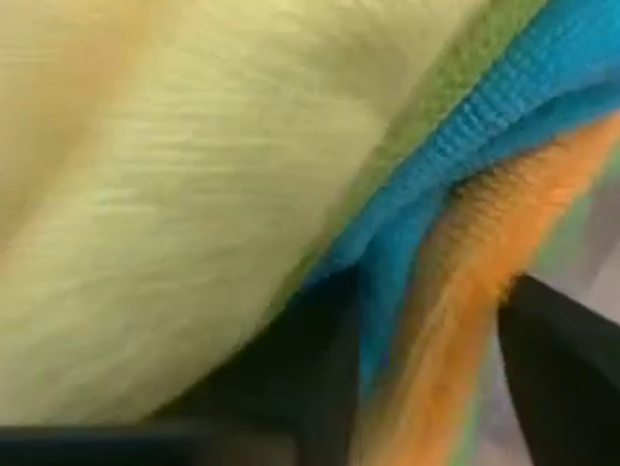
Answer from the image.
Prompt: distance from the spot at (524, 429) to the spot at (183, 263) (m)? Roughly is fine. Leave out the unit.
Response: 0.06

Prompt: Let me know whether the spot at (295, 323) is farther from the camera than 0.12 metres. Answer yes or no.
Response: no

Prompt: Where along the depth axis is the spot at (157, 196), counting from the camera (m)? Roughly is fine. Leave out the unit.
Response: 0.08

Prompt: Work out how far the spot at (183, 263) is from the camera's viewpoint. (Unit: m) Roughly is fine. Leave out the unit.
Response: 0.08

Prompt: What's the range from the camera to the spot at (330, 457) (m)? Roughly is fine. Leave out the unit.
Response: 0.08

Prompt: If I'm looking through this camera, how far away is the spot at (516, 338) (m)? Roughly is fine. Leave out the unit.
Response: 0.09

